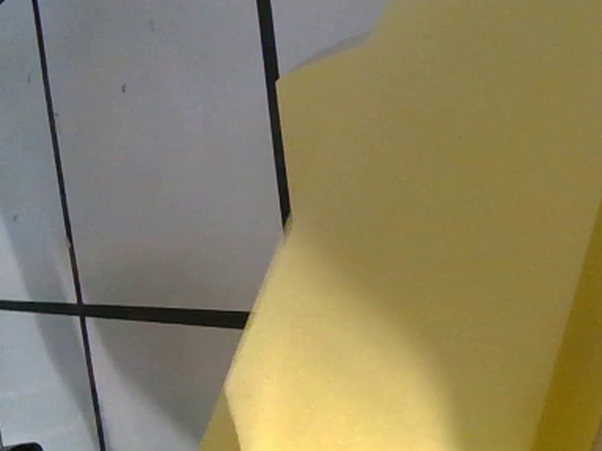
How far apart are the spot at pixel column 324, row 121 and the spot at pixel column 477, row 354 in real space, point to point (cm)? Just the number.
4.9
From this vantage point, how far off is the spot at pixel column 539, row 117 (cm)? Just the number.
7.9
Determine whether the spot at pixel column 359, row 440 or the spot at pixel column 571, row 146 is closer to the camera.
spot at pixel column 571, row 146
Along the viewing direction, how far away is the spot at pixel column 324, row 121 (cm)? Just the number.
11.1
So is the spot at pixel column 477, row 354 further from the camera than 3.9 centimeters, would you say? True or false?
True
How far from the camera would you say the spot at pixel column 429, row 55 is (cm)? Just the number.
8.9
